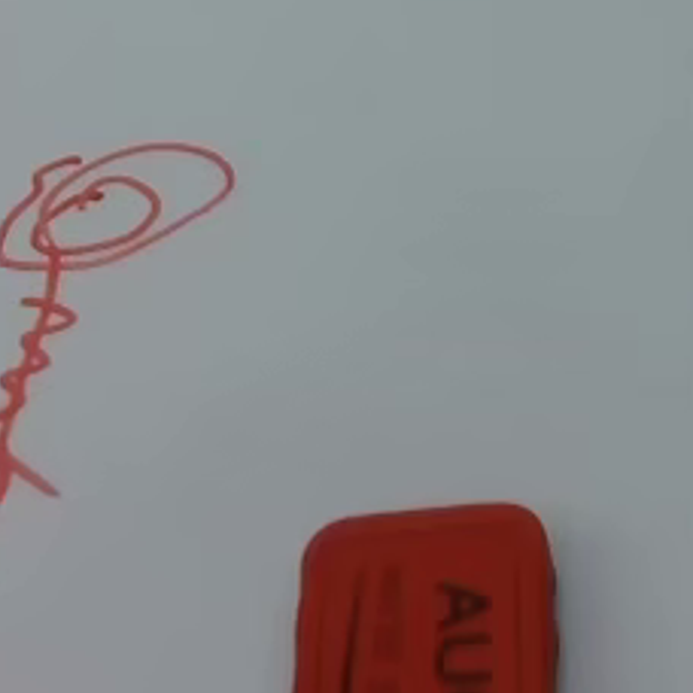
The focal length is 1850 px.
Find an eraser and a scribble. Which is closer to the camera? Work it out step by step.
Eraser: pixel (430, 658), depth ≈ 39.6 cm
Scribble: pixel (101, 256), depth ≈ 50.4 cm
Depths: 39.6 < 50.4
Closer: eraser
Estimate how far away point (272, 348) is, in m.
0.481
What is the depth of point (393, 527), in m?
0.422
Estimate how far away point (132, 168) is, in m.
0.523
